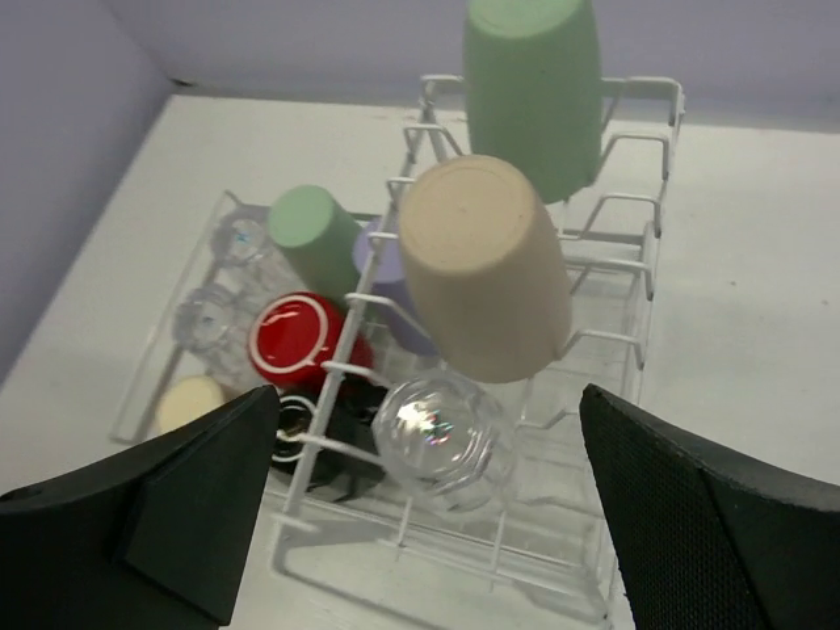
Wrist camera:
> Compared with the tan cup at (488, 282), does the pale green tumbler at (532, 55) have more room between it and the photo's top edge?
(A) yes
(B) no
B
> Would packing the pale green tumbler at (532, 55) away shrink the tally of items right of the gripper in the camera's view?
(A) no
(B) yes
B
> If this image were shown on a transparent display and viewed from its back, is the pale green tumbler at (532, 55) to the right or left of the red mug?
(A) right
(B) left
B
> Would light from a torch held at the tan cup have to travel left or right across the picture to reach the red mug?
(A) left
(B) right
A
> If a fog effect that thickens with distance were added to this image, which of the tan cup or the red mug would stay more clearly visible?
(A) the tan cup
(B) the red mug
A
